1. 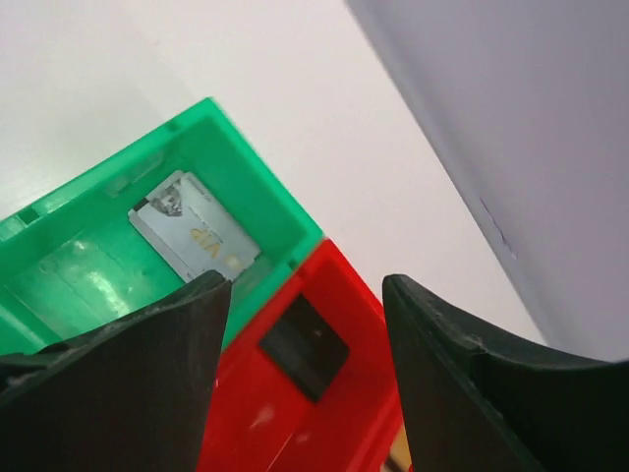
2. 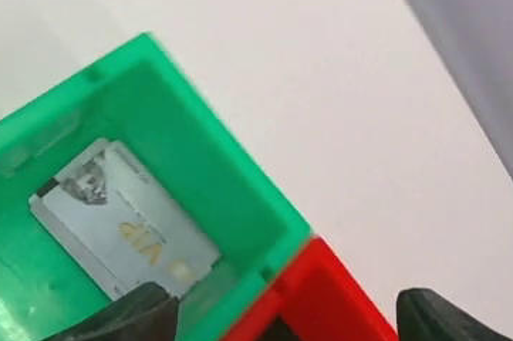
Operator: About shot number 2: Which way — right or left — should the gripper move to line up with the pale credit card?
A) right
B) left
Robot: B
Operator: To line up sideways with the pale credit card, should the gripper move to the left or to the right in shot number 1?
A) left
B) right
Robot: A
